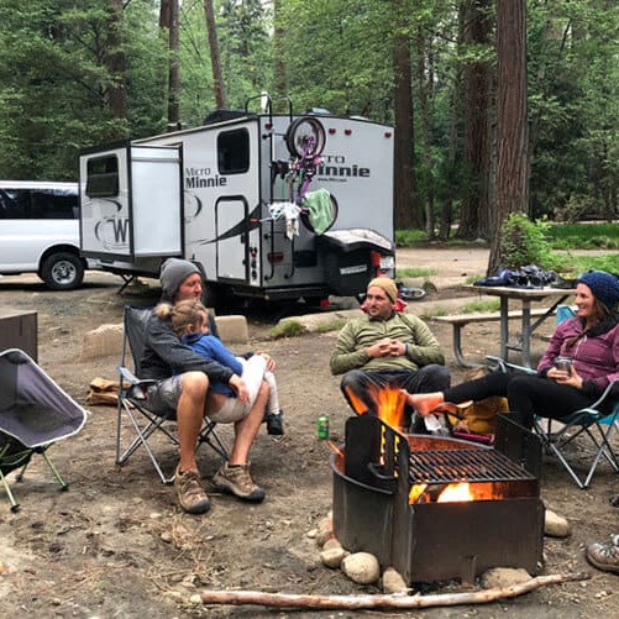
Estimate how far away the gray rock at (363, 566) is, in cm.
264.6
